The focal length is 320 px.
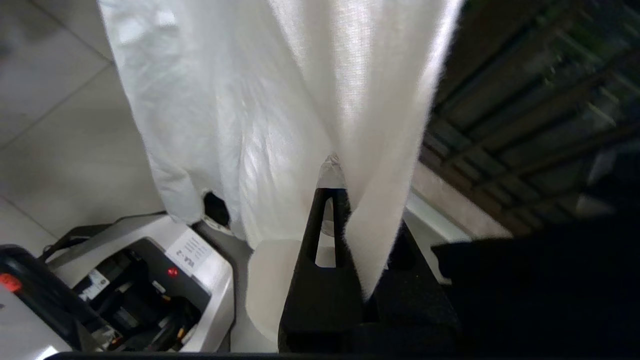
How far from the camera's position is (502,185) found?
0.982 meters

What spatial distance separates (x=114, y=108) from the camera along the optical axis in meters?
1.195

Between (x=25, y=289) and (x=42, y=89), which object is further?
(x=42, y=89)

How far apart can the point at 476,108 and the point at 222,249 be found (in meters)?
0.875

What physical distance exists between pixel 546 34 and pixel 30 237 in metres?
1.490

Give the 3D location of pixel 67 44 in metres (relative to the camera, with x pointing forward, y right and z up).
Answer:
(1.230, -0.976, 0.533)

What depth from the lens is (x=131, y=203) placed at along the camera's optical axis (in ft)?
3.660

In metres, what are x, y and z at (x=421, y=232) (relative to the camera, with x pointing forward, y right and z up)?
(1.196, 0.375, -0.187)

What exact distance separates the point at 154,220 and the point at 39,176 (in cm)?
48.2

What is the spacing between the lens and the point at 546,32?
1.932ft

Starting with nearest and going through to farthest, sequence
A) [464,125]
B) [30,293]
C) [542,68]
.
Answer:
[30,293] → [542,68] → [464,125]

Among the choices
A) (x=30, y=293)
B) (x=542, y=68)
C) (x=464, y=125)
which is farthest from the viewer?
(x=464, y=125)

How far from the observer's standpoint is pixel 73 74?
1.201m

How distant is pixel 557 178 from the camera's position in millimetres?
841

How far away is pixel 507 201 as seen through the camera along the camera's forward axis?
102.4cm

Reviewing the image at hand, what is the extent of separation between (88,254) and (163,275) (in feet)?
0.679

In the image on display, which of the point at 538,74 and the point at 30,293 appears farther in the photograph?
the point at 538,74

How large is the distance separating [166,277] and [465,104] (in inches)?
38.17

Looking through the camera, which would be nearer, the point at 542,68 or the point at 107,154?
the point at 542,68

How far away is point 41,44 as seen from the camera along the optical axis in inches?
47.58

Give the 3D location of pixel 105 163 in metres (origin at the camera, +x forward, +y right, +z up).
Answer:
(1.132, -0.762, 0.065)

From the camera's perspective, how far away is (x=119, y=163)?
1.144 meters

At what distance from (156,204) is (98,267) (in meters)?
0.275
